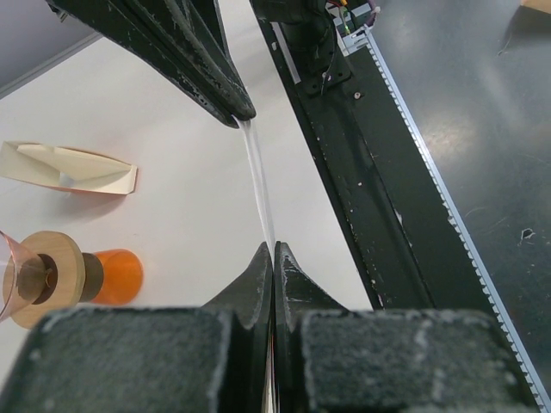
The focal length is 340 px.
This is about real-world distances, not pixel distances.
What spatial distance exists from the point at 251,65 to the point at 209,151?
158mm

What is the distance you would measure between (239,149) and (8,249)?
32.2 cm

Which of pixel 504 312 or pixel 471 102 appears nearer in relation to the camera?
pixel 504 312

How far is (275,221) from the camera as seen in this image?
48.6 centimetres

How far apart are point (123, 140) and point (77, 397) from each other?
0.638 metres

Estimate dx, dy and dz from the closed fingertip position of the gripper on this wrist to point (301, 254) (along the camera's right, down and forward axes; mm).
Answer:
(34, 45, 316)

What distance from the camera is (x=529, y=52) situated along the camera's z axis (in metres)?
0.425

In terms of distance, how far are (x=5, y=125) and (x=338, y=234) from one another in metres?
0.727

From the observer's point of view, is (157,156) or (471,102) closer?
(471,102)

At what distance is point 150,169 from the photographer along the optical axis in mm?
567

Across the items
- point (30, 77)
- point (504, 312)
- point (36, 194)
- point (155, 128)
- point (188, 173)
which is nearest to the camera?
point (504, 312)

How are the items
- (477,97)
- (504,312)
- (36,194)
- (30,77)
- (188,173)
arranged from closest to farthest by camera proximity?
1. (504,312)
2. (477,97)
3. (188,173)
4. (36,194)
5. (30,77)

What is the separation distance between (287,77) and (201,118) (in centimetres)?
15.6

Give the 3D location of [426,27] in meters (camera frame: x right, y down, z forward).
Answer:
(0.210, -0.258, 0.471)

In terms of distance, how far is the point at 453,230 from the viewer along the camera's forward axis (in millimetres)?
411

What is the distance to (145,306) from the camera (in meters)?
0.520

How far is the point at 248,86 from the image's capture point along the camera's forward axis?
1.779 feet

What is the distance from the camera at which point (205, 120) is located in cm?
55.3

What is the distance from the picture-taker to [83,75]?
65.8 centimetres

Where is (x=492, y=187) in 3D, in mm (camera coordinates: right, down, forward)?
(262, -27, 409)

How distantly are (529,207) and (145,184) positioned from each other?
1.805 feet

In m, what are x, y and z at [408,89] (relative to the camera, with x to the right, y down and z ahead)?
(0.180, -0.165, 0.462)

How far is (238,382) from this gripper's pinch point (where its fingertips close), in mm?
102

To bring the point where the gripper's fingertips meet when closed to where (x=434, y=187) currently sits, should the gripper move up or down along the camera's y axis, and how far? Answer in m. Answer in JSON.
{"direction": "up", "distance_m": 0.046}

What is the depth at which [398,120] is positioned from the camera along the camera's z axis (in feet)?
1.499

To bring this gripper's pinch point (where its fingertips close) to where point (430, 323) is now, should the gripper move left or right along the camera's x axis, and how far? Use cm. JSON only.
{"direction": "right", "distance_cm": 1.7}

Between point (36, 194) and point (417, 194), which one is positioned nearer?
point (417, 194)
